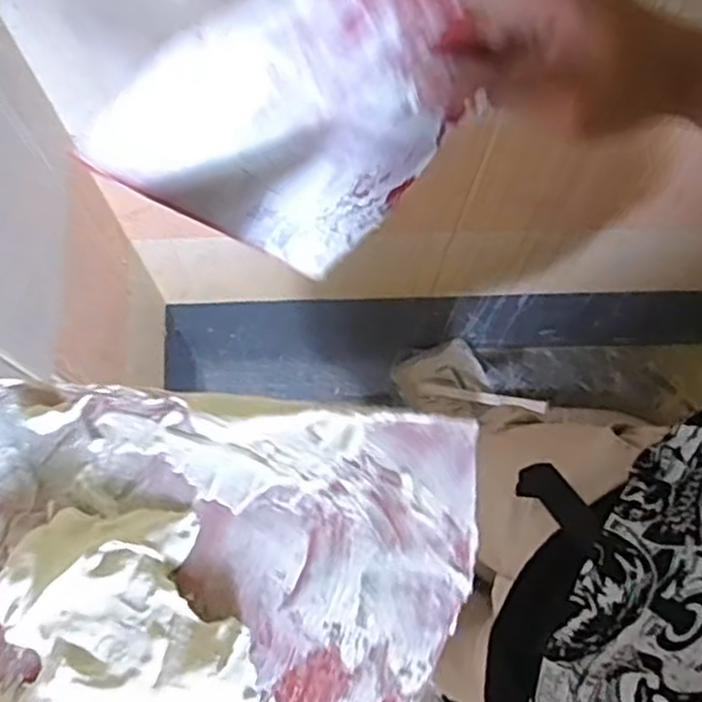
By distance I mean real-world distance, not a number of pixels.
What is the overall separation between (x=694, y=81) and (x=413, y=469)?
224mm

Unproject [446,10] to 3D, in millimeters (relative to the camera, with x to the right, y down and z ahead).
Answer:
(36, -130, 273)

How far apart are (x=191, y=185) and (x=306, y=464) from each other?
120 millimetres

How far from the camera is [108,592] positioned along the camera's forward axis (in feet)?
0.67

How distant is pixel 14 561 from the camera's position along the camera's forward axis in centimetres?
20.3

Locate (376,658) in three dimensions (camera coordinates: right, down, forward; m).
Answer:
(0.007, 0.088, 0.214)

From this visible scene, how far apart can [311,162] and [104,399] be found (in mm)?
138

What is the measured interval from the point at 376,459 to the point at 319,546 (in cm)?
3.0

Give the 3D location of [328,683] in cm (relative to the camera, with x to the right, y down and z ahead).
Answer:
(-0.7, 9.4, 21.2)

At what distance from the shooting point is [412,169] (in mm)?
353

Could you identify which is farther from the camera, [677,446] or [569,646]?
[677,446]

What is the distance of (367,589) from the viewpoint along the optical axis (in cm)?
21.6

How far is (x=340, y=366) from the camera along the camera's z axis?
1.71 m

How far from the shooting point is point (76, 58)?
2.152 feet

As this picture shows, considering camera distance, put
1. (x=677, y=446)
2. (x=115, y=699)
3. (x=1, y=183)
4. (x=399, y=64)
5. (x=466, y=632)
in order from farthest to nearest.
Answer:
(x=466, y=632), (x=1, y=183), (x=677, y=446), (x=399, y=64), (x=115, y=699)

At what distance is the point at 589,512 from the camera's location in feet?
1.74

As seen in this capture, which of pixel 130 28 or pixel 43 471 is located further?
pixel 130 28

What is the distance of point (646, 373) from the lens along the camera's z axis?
1604 mm

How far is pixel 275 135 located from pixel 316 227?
78 millimetres

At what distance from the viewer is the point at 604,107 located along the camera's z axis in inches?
11.91

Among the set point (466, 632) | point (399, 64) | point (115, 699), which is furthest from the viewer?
point (466, 632)

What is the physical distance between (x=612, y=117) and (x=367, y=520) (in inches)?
7.99
